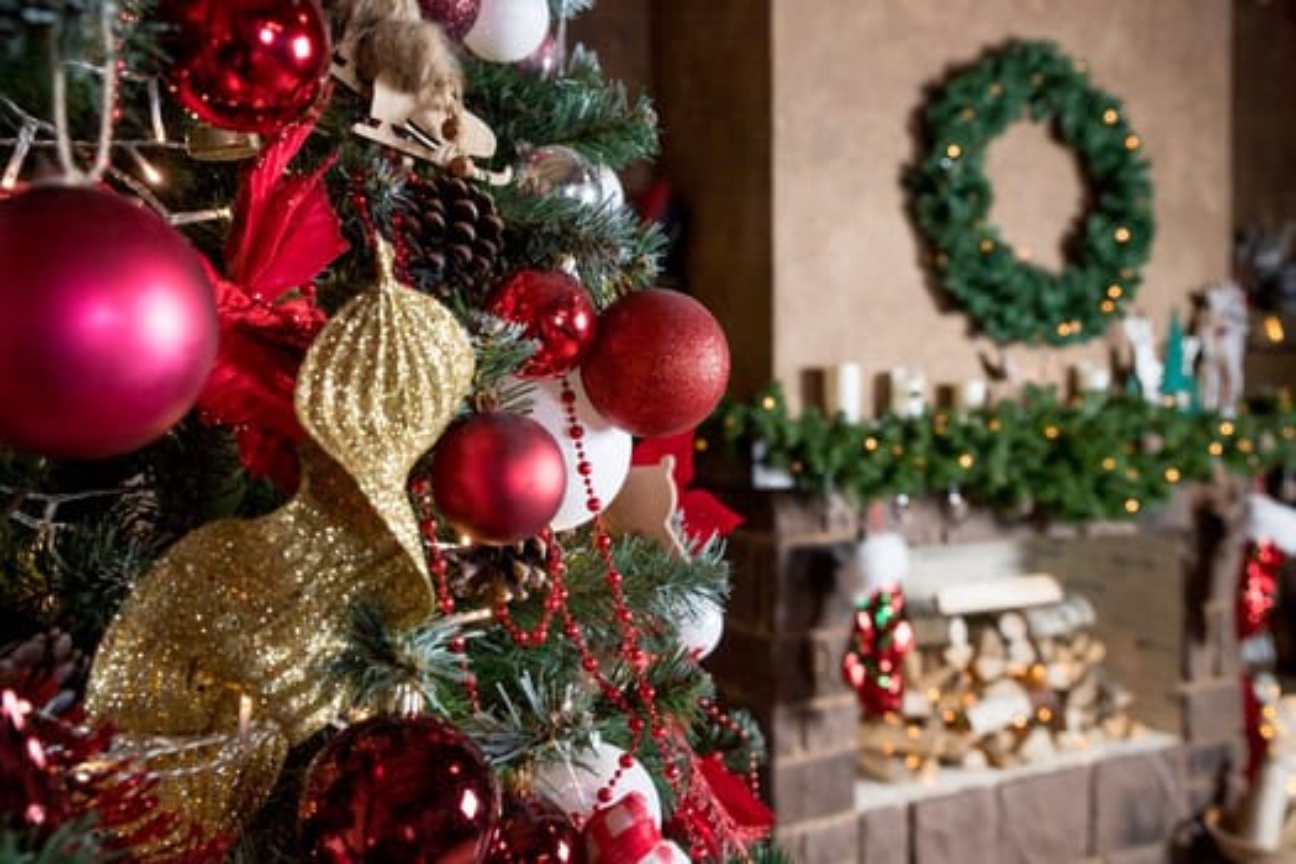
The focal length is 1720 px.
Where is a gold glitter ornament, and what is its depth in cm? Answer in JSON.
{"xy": [290, 564], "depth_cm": 79.6}
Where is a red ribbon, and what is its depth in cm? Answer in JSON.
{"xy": [270, 304], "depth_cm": 82.4}
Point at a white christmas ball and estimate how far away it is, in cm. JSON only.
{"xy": [591, 443], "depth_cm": 93.1}
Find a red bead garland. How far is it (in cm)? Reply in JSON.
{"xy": [443, 583], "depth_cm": 84.9}
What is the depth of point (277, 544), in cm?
79.6
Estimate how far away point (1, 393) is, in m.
0.628
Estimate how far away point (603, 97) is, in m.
1.015
